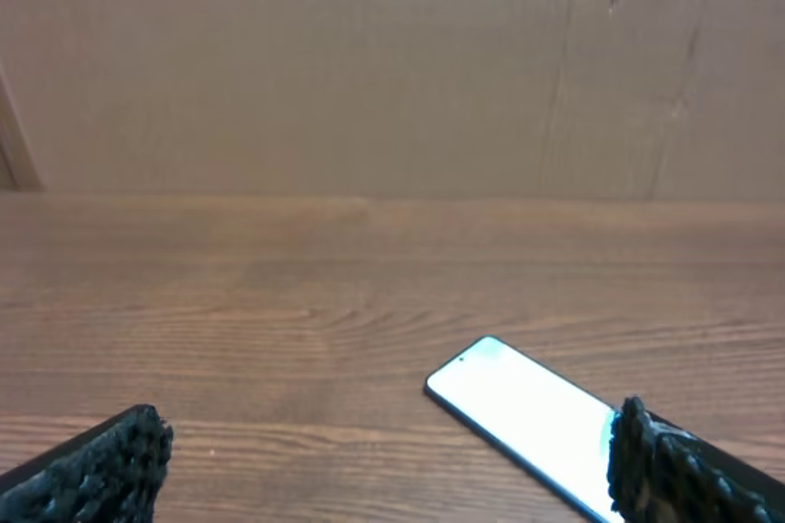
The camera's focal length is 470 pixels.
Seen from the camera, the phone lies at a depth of 0.310 metres.
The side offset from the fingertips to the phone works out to 0.079 metres to the right.
